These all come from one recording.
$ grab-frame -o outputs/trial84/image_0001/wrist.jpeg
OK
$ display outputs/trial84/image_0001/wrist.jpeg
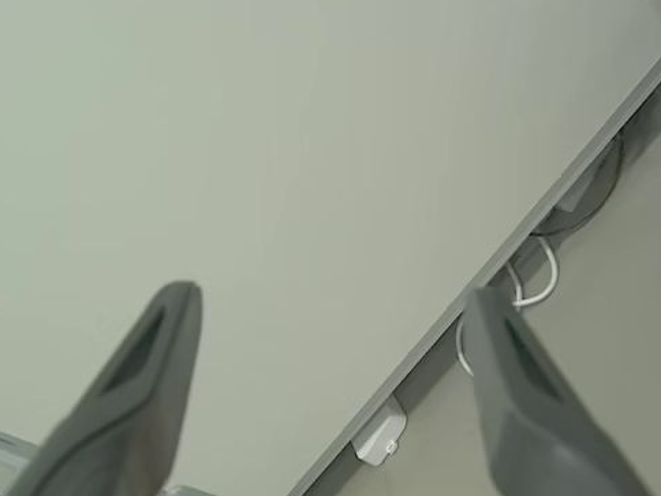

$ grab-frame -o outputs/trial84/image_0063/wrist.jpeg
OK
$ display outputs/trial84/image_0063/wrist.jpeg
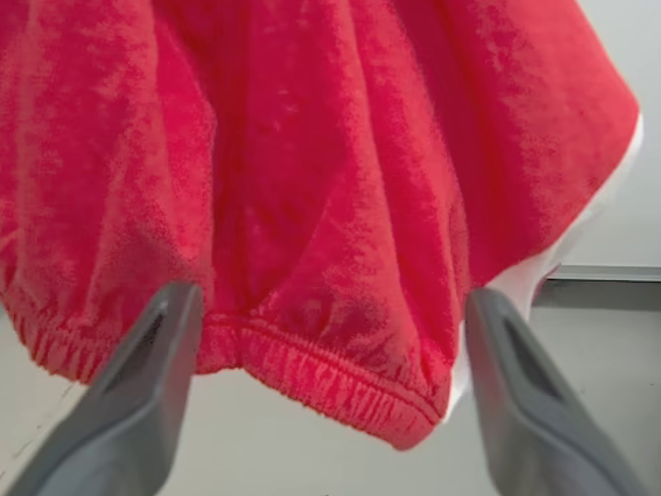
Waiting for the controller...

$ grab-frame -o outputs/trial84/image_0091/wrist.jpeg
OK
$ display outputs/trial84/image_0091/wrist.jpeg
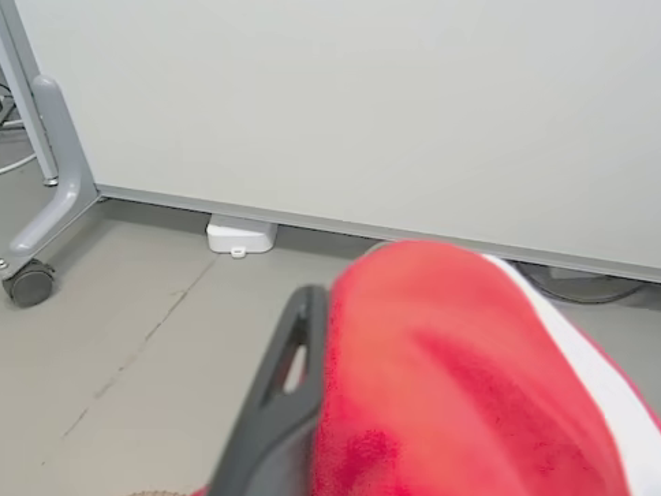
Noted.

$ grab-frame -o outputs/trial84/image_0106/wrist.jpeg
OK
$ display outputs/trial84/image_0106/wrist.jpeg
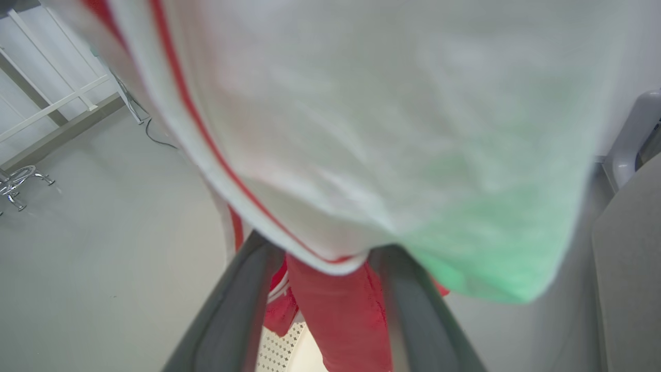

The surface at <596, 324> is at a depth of 27.1 cm.
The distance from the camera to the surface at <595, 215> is 33.4 cm.
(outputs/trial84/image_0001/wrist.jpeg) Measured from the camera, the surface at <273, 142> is 74.4 cm away.
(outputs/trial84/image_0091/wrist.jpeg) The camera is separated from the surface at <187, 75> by 79.5 cm.
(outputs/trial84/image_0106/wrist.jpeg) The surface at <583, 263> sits 33.2 cm from the camera.
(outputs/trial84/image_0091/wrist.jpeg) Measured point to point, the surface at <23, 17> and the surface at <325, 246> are 47.8 cm apart.
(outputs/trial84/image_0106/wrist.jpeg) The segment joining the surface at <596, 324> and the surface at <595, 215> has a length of 14.8 cm.
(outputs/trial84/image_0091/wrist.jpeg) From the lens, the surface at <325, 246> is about 93.7 cm away.
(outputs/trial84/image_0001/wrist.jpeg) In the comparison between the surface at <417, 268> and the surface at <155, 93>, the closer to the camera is the surface at <155, 93>.
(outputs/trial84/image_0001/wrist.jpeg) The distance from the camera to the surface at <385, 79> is 71.9 cm.
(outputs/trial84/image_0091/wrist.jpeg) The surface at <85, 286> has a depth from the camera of 91.0 cm.
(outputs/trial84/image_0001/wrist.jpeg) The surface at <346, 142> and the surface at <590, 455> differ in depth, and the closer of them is the surface at <590, 455>.
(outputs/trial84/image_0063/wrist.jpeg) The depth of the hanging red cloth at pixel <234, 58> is 14.5 cm.
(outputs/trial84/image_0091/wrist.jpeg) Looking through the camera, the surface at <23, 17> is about 82.8 cm away.
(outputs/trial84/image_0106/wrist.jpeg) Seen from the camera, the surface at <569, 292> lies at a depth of 34.6 cm.
